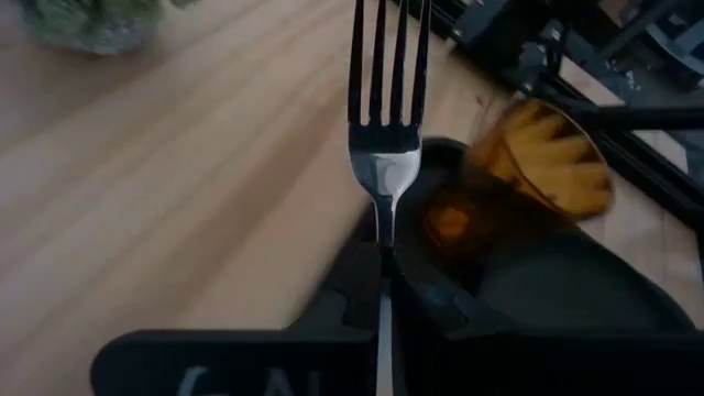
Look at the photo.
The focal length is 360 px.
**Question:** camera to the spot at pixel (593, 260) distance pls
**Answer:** That's 12.9 inches.

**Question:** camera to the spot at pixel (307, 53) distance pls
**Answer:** That's 13.3 inches.

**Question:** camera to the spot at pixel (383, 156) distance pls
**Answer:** That's 4.4 inches.

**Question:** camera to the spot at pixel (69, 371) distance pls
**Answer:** That's 6.9 inches.

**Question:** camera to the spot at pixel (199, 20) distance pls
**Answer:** That's 12.0 inches.

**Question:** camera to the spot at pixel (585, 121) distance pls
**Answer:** That's 17.1 inches.

